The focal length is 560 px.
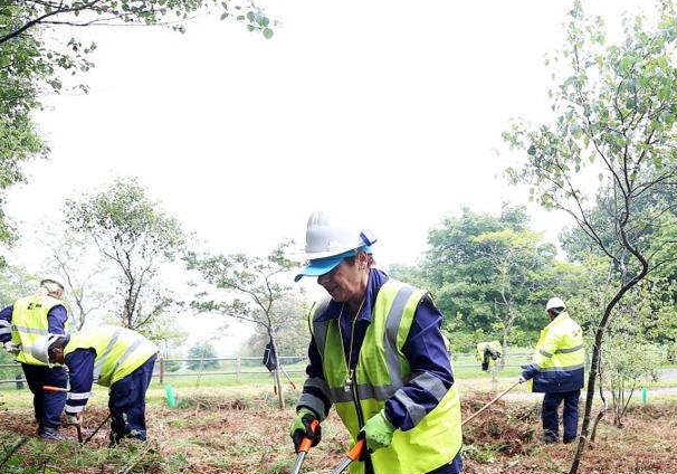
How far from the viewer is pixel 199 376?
19.0m

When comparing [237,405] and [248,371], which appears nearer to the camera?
[237,405]

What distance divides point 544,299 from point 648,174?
638 inches

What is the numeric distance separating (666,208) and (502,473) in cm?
338

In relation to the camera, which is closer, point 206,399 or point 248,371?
point 206,399

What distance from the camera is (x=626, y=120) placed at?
357 centimetres

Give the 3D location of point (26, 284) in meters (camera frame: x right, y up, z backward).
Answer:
(-10.60, -1.94, -22.92)

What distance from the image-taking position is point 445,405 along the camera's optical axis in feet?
9.34

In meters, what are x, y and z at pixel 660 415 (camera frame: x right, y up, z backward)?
(6.78, -3.73, -10.30)

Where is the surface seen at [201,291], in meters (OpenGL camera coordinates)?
(-2.64, -1.21, -12.49)

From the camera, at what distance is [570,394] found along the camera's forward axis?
7199 millimetres

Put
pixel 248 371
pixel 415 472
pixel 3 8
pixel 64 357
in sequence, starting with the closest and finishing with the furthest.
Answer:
pixel 415 472 → pixel 3 8 → pixel 64 357 → pixel 248 371

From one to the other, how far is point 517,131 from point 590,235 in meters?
0.98

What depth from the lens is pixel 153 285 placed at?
648 inches

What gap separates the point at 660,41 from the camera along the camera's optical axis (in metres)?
3.36

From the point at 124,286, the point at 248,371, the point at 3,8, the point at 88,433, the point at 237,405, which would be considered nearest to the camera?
the point at 3,8

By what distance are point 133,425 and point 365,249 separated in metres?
4.68

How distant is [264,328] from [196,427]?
3.27m

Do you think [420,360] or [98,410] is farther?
[98,410]

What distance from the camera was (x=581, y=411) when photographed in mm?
10154

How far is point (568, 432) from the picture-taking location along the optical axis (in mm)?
7284

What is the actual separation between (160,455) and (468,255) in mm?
25360

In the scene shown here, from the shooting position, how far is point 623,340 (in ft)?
30.5
